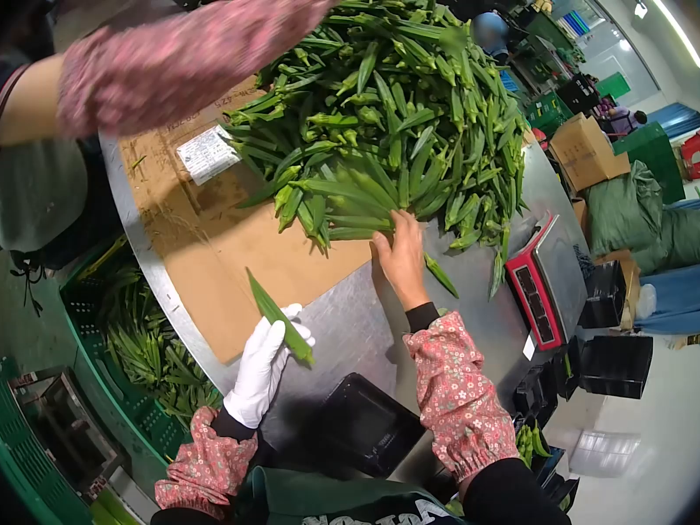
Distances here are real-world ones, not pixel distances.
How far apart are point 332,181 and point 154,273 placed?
332 mm

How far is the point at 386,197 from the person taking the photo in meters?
0.455

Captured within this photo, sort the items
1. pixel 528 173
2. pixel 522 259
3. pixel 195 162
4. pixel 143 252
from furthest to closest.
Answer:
1. pixel 528 173
2. pixel 522 259
3. pixel 195 162
4. pixel 143 252

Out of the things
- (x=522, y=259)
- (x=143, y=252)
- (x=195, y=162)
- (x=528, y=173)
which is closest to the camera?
(x=143, y=252)

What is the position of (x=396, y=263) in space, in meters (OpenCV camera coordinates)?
(0.069, 0.002, 0.398)

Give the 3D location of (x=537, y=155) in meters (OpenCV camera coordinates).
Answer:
(0.695, -0.400, 0.762)

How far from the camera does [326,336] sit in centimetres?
43.0

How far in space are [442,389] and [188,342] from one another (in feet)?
1.260

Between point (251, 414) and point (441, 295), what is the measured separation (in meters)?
0.405

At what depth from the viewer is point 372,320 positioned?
460 millimetres

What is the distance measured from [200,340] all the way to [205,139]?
1.167 ft

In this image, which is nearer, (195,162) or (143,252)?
(143,252)

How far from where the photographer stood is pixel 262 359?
0.972ft

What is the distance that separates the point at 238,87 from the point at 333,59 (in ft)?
0.681

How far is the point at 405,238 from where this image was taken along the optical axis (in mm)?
412

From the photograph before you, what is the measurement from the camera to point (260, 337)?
318mm

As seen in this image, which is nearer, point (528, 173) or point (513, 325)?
point (513, 325)

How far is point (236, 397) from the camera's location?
0.931 ft

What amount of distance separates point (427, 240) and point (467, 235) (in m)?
0.091

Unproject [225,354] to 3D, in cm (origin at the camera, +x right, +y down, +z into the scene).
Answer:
(-18.3, 13.5, 35.0)

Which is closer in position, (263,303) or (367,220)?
(263,303)

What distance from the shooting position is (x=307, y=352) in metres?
0.330

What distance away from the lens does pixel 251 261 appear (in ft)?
1.344
